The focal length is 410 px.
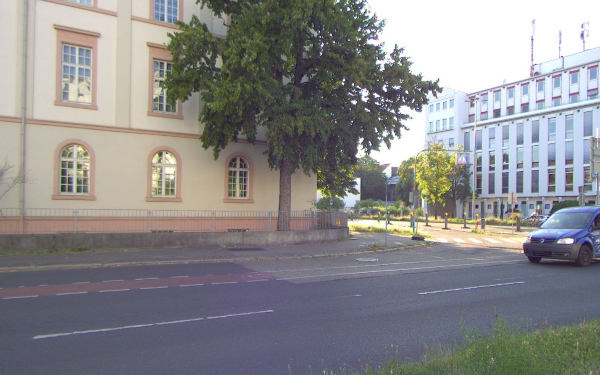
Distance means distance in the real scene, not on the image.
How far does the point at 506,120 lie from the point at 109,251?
6412 cm

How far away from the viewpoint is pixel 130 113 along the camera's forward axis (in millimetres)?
19373

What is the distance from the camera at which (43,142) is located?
17891 millimetres

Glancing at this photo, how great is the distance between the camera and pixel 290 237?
18.0 m

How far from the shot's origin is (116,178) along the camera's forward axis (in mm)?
18934

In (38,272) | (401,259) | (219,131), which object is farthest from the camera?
(219,131)

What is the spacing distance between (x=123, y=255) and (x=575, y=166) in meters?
60.1

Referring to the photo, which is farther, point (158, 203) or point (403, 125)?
point (158, 203)

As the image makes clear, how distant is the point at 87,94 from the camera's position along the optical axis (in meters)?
18.8

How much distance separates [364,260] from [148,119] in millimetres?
12259

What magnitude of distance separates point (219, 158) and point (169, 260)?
888cm

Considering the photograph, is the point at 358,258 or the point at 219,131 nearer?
the point at 358,258

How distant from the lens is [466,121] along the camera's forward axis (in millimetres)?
70040

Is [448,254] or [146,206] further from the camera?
[146,206]

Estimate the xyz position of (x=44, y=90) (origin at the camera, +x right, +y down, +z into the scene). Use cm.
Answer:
(-1046, -379, 1805)

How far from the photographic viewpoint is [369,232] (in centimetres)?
2634

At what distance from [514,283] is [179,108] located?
16.7 m

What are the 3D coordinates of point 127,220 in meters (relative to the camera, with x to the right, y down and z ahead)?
(-7.63, 1.44, 19.01)

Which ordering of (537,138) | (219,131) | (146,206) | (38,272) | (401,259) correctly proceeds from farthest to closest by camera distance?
(537,138)
(146,206)
(219,131)
(401,259)
(38,272)

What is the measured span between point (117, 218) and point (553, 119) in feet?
196

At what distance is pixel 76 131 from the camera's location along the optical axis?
1839 centimetres

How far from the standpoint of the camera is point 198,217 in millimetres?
20322

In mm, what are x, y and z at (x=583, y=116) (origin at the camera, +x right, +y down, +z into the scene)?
(38553, -9275, 53819)
